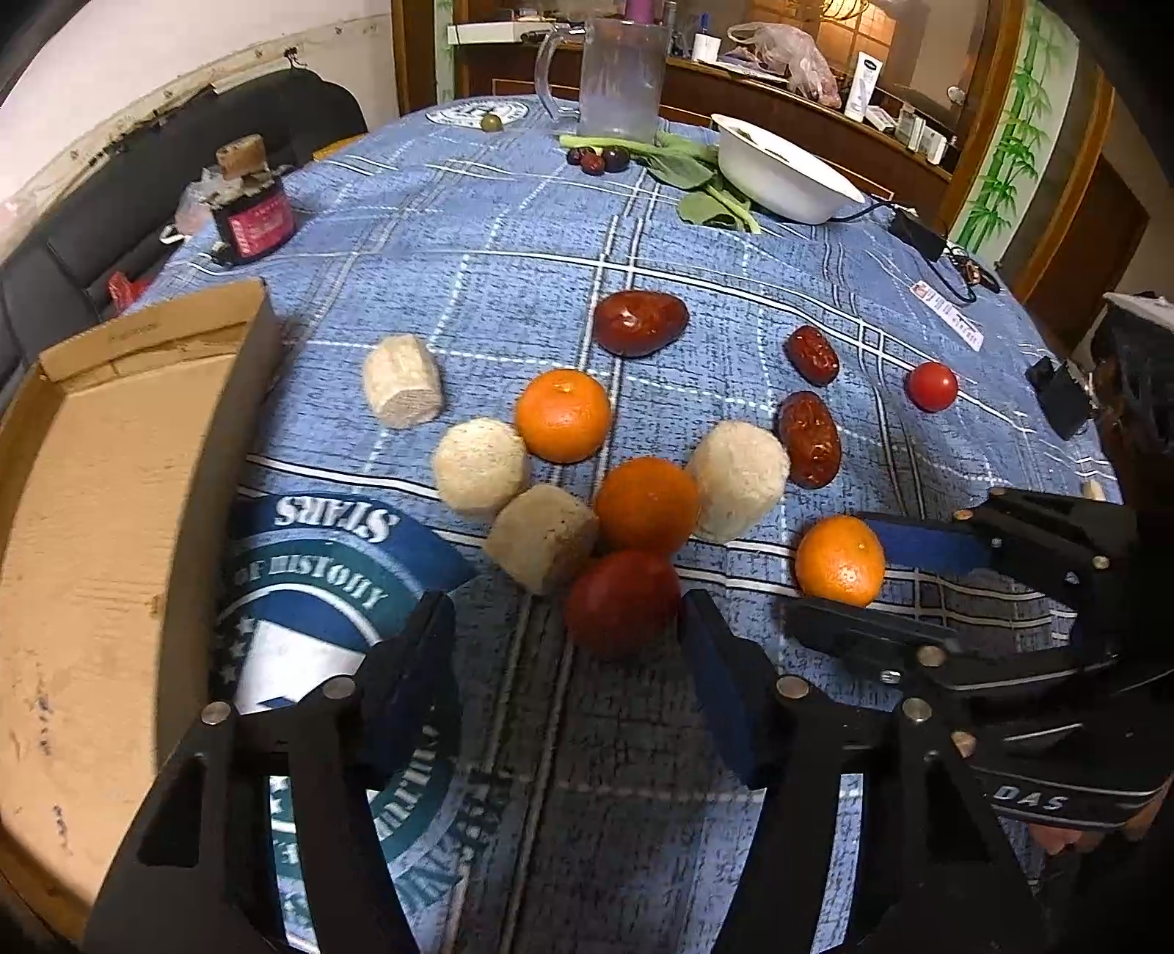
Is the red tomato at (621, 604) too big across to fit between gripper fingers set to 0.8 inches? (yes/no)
Yes
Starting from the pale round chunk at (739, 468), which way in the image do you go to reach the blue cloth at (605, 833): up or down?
down
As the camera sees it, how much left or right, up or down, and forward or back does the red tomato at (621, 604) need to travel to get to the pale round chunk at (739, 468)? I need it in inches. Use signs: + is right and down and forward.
1.5, -1.4, 0.8
